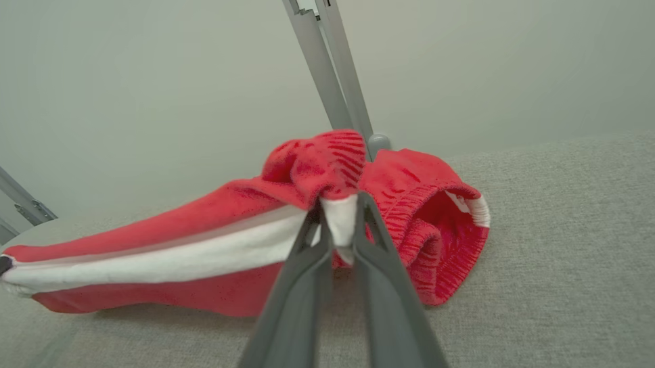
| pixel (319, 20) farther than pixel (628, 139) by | 9.8 inches |
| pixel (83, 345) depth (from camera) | 10.0 inches |
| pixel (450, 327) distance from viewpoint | 6.9 inches |
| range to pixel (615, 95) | 18.5 inches |
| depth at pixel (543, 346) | 6.1 inches |
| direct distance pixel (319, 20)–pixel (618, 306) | 19.0 inches |
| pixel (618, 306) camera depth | 6.2 inches |
